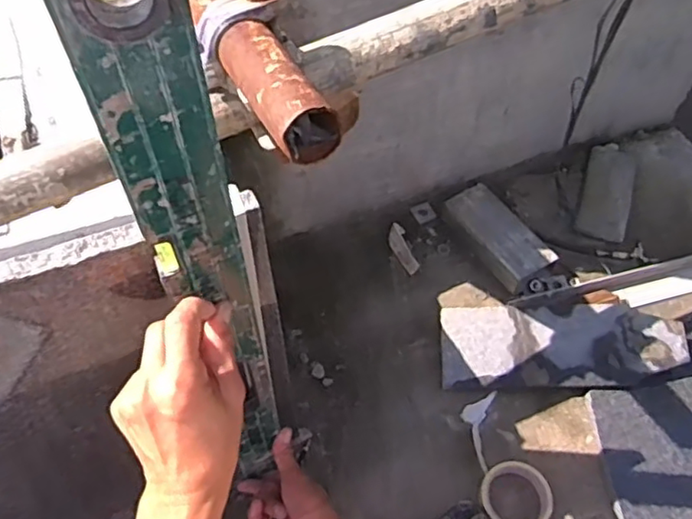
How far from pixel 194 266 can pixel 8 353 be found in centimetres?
16.2

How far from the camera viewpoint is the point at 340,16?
0.756 m

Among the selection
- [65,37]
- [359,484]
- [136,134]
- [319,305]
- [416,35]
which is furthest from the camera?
[319,305]

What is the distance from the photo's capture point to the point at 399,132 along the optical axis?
966mm

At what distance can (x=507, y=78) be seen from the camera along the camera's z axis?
0.980 meters

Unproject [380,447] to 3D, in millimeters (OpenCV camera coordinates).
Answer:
(51, 271, 864)

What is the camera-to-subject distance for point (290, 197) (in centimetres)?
98.6

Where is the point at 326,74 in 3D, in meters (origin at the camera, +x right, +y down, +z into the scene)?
(-0.017, -0.167, 0.558)

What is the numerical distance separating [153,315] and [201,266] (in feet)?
0.302

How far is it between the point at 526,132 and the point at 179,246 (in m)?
0.864

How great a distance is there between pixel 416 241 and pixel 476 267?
0.118m

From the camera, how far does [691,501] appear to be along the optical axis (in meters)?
0.798

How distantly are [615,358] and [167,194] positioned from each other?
755 millimetres

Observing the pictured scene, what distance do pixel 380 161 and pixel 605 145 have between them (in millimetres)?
541

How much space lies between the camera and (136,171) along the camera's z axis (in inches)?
13.71

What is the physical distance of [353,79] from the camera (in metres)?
0.570

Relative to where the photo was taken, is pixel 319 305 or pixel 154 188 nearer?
pixel 154 188

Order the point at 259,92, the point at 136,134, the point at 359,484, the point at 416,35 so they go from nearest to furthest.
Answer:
1. the point at 136,134
2. the point at 259,92
3. the point at 416,35
4. the point at 359,484

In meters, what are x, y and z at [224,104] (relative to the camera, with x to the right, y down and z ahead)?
(-0.104, -0.133, 0.538)

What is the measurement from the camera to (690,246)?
1085 millimetres

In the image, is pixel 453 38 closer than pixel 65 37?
No

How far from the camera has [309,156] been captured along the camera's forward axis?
44.4cm

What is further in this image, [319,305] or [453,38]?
[319,305]
